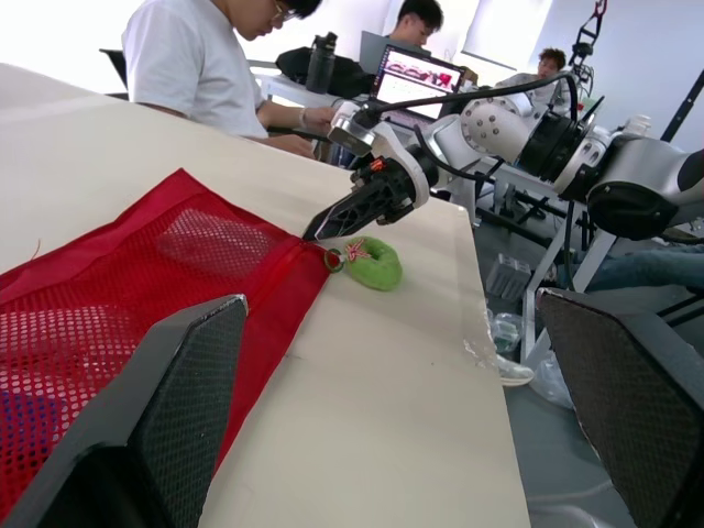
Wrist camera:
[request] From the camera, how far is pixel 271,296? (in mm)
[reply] 304mm
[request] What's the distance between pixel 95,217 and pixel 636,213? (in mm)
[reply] 446mm
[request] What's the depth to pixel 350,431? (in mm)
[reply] 246mm
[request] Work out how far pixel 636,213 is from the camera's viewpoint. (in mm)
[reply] 347mm
